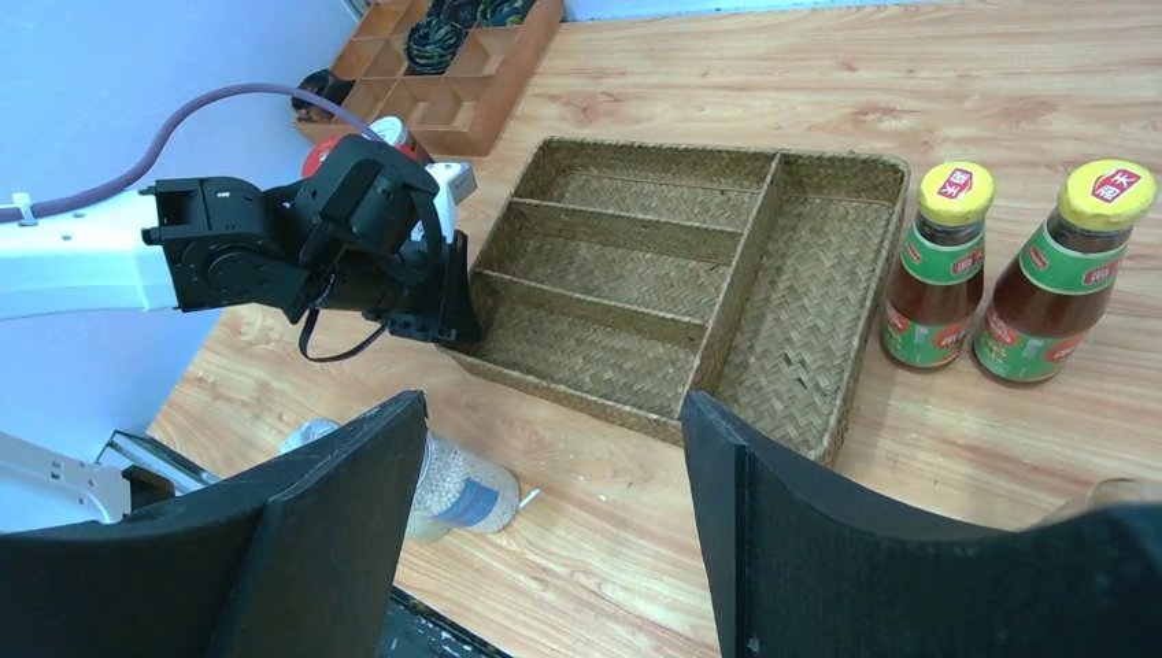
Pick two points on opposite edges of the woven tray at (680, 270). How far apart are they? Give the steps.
Physical size ≈ 35.0 cm
Edge pixels: (497, 220), (872, 325)
Size in the image = √((872 − 497)² + (325 − 220)²) = 389 px
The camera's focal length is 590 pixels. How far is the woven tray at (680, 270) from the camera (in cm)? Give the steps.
Depth = focal length × physical size / size in the image = 590 × 35.0 / 389 = 53.1 cm
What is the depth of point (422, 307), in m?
0.50
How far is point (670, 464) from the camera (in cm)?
47.5
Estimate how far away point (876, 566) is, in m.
0.05
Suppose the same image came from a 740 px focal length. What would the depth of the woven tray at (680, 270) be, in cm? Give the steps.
Depth = focal length × physical size / size in the image = 740 × 35.0 / 389 = 66.6 cm
